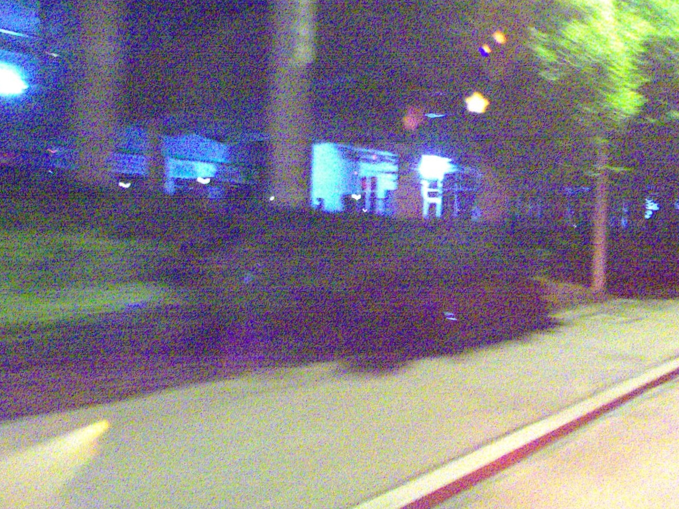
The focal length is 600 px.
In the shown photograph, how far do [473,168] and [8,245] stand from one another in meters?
7.57

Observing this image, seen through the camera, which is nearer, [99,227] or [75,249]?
[75,249]

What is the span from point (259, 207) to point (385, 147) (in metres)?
2.66

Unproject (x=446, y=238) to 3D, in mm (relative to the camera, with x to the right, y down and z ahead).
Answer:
(1838, -273, 10602)

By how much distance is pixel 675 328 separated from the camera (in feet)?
29.4

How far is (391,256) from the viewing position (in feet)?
27.5

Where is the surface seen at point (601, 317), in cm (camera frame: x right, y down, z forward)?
(395, 91, 955)

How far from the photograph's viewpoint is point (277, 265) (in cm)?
727

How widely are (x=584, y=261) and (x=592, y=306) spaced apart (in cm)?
273

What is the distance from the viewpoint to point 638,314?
1010 centimetres

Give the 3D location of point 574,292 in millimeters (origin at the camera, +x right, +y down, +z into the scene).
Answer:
(4244, 651, 11358)

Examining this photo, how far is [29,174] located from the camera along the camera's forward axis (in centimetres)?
817

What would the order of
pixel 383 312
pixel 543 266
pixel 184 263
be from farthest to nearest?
1. pixel 543 266
2. pixel 383 312
3. pixel 184 263

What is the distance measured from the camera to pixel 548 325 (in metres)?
8.63

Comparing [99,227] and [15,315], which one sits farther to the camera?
[99,227]

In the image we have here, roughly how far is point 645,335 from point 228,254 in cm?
557

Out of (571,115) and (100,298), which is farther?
(571,115)

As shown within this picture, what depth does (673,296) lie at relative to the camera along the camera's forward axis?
40.8ft

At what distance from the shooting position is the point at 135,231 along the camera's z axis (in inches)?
282

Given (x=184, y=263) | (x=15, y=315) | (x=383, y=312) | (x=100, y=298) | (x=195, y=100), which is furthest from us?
(x=195, y=100)

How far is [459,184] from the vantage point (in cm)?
1141

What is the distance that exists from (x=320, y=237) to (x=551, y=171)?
3.58 metres

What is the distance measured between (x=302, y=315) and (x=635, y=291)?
8848 mm
